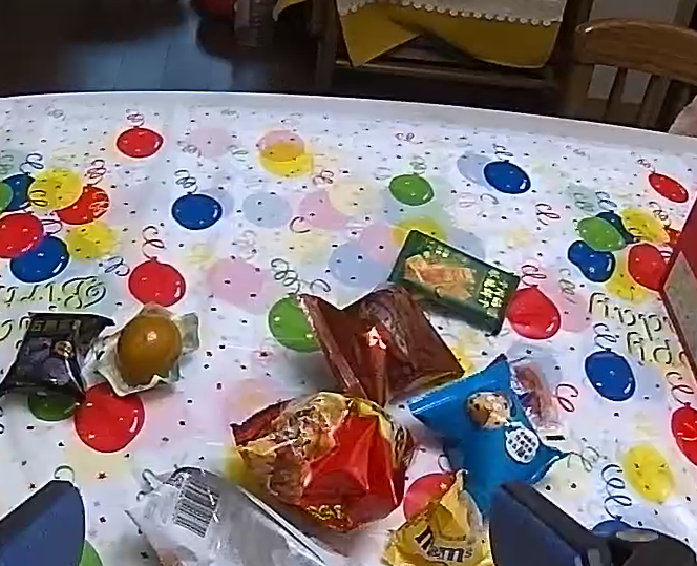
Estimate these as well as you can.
(1) Would you say the point at <595, 137> is behind the point at <76, 302>, depth-wise, from the camera's view? (yes/no)
Solution: Yes
(2) Quick one: depth of the point at <138, 54> in centimeters? Digits only.
Solution: 241.4
(3) quick check: the point at <635, 50> or the point at <452, 308> closer to cam?
Solution: point at <452, 308>
(4) the depth at the point at <65, 306> in centimeters? Digits only.
Solution: 49.5
(5) How far from the camera would you say the point at <368, 54> is in centimeters? Digits only.
Solution: 222.6
